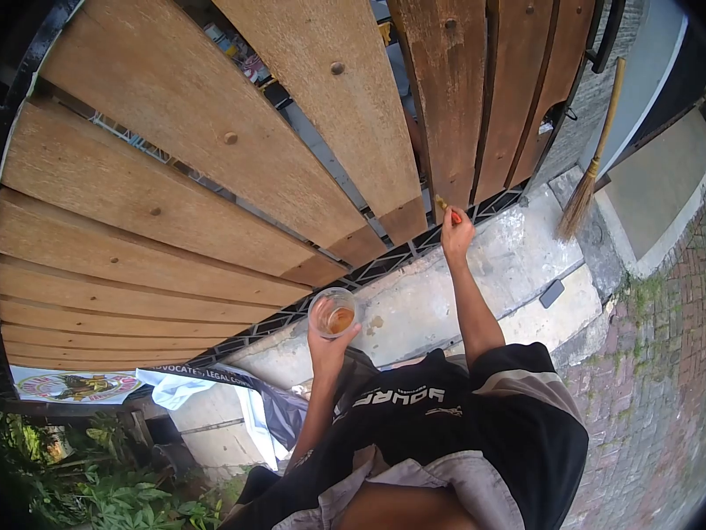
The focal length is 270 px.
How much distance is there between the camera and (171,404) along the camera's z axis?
128.5 centimetres

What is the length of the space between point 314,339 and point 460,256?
0.345 meters

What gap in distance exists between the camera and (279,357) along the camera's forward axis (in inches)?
57.78

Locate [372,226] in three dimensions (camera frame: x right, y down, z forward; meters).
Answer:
(0.055, -0.110, 0.771)

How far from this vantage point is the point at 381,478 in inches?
6.56

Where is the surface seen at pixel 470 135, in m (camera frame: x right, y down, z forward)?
(0.253, -0.284, 0.502)

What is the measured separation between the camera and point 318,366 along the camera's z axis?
449 mm

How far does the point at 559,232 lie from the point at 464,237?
1.058m

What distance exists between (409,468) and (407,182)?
564mm

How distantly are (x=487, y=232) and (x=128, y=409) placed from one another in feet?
12.065

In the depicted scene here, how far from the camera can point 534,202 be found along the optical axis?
3.922ft

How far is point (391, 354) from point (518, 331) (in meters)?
0.681

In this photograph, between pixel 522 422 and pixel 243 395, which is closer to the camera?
pixel 522 422

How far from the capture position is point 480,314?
1.482 ft

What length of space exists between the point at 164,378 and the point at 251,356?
586mm

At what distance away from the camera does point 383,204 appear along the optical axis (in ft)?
2.133

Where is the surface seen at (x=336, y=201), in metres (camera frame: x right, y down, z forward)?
(-0.034, -0.133, 0.555)

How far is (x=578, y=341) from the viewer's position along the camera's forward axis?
3.576 feet

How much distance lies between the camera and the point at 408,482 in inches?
6.11
